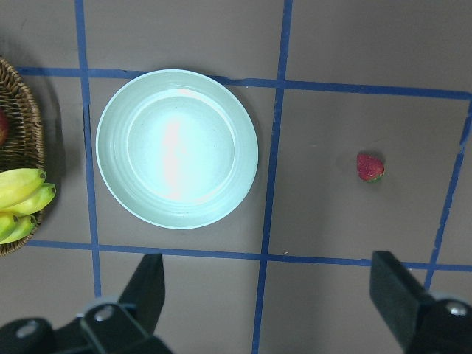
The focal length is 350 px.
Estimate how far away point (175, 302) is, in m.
0.507
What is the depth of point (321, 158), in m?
0.442
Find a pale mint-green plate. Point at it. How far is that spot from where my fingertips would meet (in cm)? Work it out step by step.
Where the fingertips would meet: pixel (266, 259), depth ≈ 15.9 cm
Pale mint-green plate: pixel (178, 154), depth ≈ 43.3 cm
Forward = object depth − fingertip depth = 43.3 − 15.9 = 27.4 cm
Right of the fingertips ≈ -9.1 cm
Down from the fingertips ≈ -6.6 cm
Straight-line distance = √(forward² + right² + down²) = √(27.4² + (-9.1)² + (-6.6)²) = 29.6 cm
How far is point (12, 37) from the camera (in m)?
0.403
